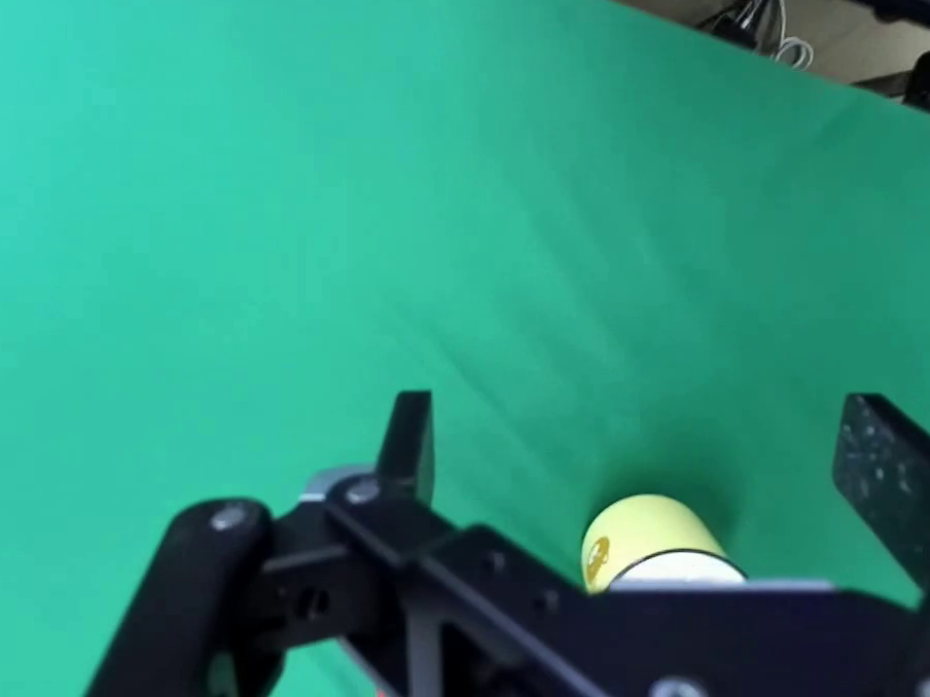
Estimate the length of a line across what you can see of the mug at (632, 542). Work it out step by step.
True size ≈ 8.3 cm
Edges: (582, 546), (713, 536)
Size in pixels = √((713 − 582)² + (546 − 536)²) = 131 px
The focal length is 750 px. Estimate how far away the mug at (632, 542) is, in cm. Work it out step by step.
Depth = focal length × true size ÷ size in pixels = 750 × 8.3 ÷ 131 = 47.5 cm
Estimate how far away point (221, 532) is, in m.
0.103
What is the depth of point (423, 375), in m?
0.476
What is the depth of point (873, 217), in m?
0.465
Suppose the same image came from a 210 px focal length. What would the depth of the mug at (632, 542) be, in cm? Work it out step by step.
Depth = focal length × true size ÷ size in pixels = 210 × 8.3 ÷ 131 = 13.3 cm
